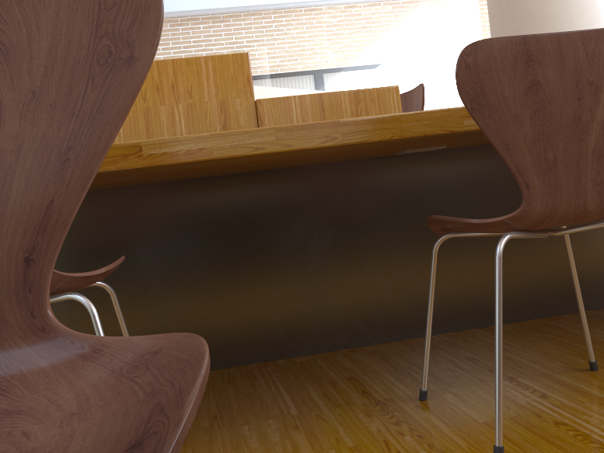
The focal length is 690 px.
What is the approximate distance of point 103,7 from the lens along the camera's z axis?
50cm

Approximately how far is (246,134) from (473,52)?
42 centimetres

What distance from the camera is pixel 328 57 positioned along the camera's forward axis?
270 inches

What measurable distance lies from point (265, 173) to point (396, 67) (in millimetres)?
5299

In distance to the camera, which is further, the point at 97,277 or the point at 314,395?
the point at 314,395

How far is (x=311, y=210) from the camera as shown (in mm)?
2030

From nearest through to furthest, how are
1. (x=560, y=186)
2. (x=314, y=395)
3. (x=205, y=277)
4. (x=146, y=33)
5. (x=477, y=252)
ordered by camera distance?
(x=146, y=33)
(x=560, y=186)
(x=314, y=395)
(x=205, y=277)
(x=477, y=252)

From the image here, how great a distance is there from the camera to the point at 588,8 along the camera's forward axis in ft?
8.12

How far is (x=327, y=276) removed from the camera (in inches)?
80.5

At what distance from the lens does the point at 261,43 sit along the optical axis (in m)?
6.74

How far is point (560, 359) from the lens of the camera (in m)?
1.70

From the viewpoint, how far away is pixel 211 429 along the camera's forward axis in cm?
147

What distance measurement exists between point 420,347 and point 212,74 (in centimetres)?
107

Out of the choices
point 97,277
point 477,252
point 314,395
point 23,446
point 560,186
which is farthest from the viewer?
point 477,252

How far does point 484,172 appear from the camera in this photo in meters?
2.12

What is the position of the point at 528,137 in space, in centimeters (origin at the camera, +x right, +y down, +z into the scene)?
(38, -15, 116)

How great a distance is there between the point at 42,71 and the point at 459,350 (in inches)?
63.0

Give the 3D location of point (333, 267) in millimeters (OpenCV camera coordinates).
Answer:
(94, 122, 2047)

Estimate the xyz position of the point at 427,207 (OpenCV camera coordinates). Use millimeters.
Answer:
(381, -57, 2096)

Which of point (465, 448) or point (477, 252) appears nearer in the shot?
point (465, 448)

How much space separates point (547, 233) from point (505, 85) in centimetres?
31

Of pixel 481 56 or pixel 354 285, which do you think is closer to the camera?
pixel 481 56

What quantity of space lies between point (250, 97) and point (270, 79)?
15.3ft
